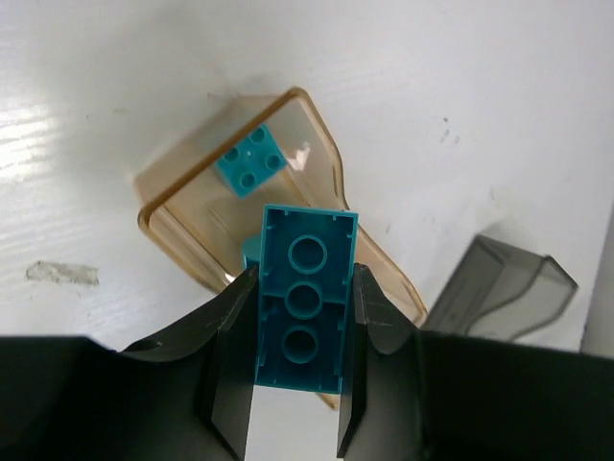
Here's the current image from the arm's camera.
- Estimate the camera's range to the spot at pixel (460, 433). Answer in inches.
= 1.1
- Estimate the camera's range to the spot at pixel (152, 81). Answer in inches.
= 6.8
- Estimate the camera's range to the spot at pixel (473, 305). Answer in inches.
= 12.3
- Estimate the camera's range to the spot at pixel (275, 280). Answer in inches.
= 5.4
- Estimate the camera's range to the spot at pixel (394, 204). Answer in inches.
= 10.8
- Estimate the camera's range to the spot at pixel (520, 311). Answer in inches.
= 13.8
